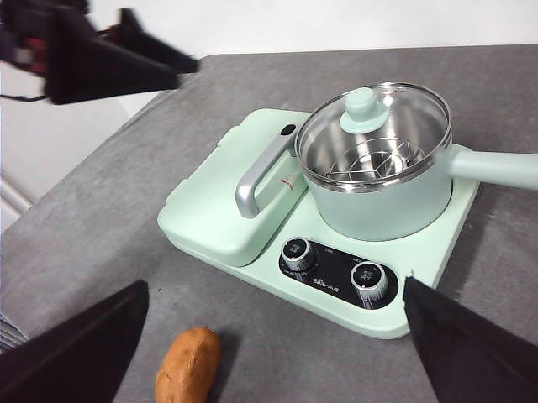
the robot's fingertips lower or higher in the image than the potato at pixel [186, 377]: Higher.
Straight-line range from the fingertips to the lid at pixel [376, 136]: 0.302m.
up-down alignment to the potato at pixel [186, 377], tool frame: 0.236m down.
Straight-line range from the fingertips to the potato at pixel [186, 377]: 0.318m.
